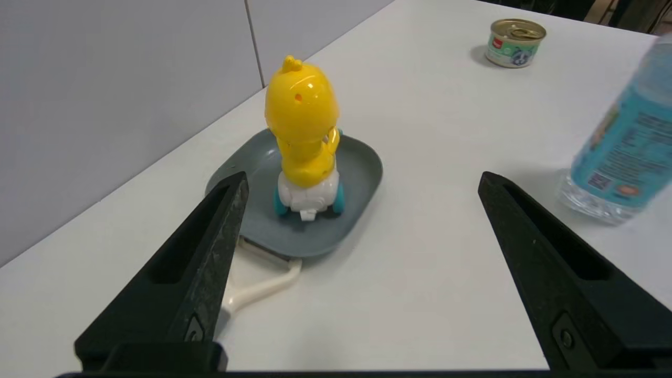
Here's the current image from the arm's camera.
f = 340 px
**Question:** I want to know how far the spot at pixel (495, 339) is from the camera. A rough figure will do.
**Answer:** Around 22 centimetres.

**Question:** Is the spot at pixel (495, 80) nearer to the camera than the spot at pixel (480, 233), or the other way round?
**Answer:** the spot at pixel (480, 233)

**Question:** The spot at pixel (74, 224) or the spot at pixel (461, 112), which one's closer?
**Answer:** The spot at pixel (74, 224) is closer to the camera.

**Question:** At what distance from the camera does the spot at pixel (426, 37) appear? A rough figure will do.
**Answer:** 50 centimetres from the camera.

**Question:** distance from camera to the spot at pixel (70, 256)? A rough figure will do.
**Answer:** Its depth is about 28 centimetres.

